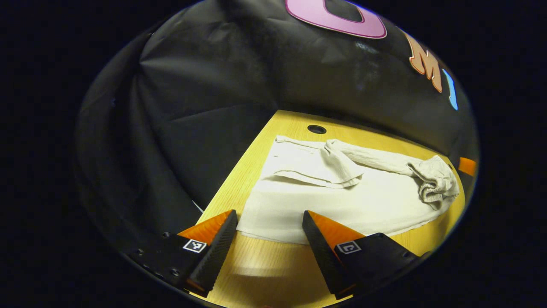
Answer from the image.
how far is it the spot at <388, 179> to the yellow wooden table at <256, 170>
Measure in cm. about 25.9 cm
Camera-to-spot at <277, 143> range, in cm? about 29.0 cm
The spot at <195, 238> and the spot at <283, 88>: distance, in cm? about 44.5 cm
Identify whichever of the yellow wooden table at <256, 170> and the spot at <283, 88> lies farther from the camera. the spot at <283, 88>
